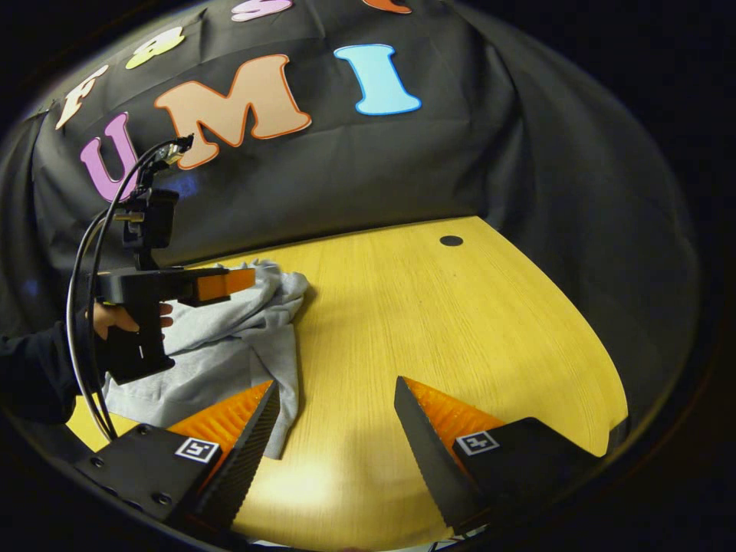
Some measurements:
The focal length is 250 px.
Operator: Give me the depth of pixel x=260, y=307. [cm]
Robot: I'd estimate 35.7cm.
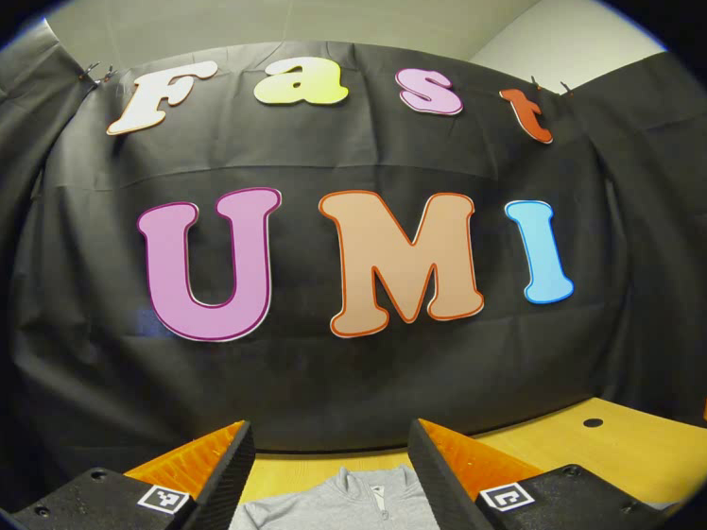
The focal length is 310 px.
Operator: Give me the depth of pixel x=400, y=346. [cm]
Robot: I'd estimate 58.5cm.
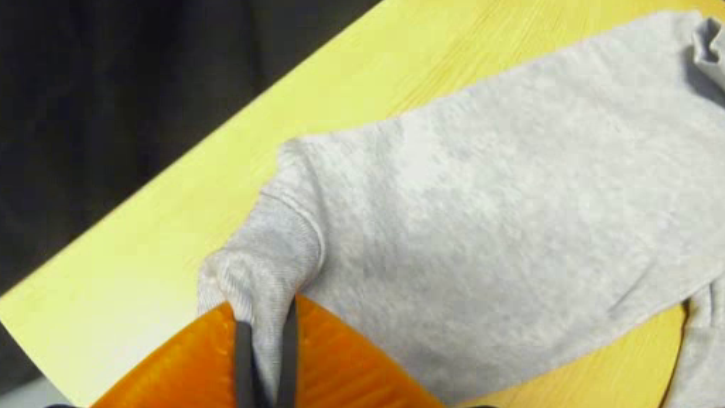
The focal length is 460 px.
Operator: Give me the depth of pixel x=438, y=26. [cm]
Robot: I'd estimate 28.3cm.
